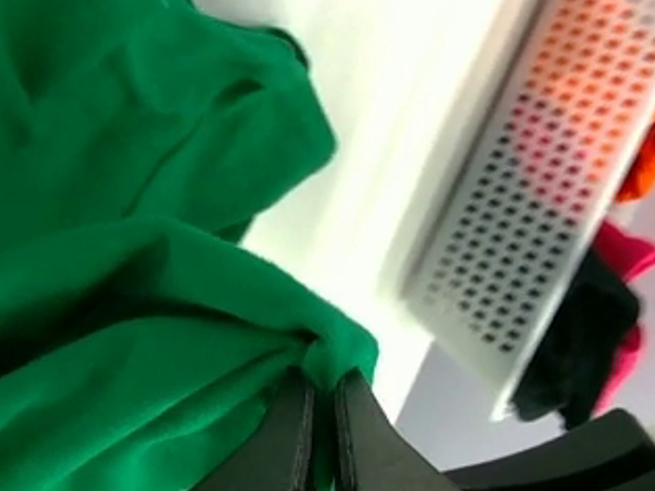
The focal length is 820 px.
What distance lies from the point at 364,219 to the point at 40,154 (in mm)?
268

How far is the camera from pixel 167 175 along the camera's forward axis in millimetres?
273

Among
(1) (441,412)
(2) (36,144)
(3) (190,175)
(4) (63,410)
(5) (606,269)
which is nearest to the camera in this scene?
(4) (63,410)

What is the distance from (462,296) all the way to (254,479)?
0.490m

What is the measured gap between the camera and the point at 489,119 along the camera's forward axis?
0.590m

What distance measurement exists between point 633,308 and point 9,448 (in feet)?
1.394

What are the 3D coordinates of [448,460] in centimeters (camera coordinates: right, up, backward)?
(12.9, -23.1, -86.6)

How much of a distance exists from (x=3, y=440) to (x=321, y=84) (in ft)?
0.762

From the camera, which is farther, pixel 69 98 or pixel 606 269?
pixel 606 269

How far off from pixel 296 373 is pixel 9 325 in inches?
3.53

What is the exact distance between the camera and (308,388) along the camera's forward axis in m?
0.121

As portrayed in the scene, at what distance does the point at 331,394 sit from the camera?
120mm

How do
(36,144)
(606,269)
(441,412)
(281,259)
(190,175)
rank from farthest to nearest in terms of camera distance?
(441,412) → (606,269) → (281,259) → (190,175) → (36,144)

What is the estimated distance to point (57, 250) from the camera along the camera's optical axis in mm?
181

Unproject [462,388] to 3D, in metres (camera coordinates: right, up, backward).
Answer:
(0.142, -0.150, -0.853)

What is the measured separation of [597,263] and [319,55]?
0.830ft

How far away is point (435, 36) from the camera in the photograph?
45.1 centimetres

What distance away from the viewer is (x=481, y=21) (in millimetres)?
498

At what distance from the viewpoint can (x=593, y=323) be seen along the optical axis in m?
0.524

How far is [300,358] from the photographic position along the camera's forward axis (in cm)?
13.9

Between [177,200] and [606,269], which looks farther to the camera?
[606,269]

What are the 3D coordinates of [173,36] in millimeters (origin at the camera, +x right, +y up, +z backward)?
(-45, 62, -244)

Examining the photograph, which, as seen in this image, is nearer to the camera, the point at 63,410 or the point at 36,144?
the point at 63,410
